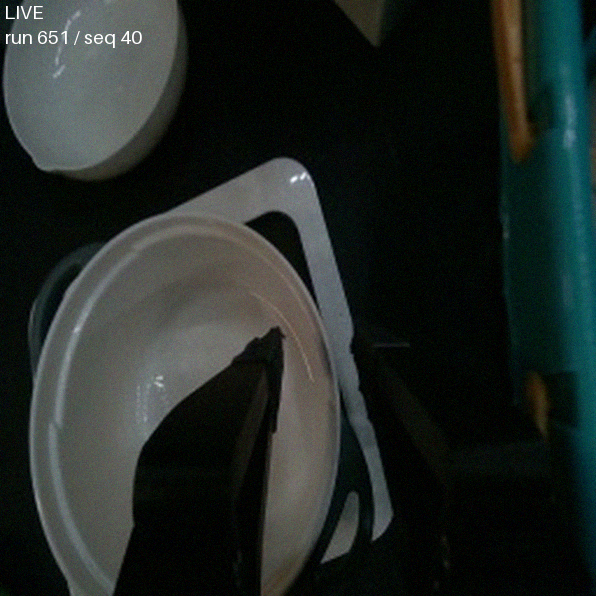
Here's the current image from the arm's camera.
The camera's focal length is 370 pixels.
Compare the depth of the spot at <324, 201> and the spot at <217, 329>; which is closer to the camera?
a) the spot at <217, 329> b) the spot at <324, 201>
a
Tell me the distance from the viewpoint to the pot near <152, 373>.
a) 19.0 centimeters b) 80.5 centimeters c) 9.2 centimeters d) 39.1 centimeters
a
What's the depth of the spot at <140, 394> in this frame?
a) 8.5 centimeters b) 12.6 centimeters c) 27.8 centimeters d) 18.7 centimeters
d
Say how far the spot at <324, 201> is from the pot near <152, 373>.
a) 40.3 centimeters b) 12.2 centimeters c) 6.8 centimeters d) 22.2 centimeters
b
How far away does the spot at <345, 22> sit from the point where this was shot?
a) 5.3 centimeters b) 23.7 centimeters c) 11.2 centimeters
b
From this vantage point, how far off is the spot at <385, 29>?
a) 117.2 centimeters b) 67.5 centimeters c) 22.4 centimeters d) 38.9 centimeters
c
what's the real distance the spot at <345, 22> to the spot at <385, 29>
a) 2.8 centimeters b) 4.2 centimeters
a
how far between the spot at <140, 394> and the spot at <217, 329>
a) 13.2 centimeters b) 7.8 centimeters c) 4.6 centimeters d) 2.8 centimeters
c
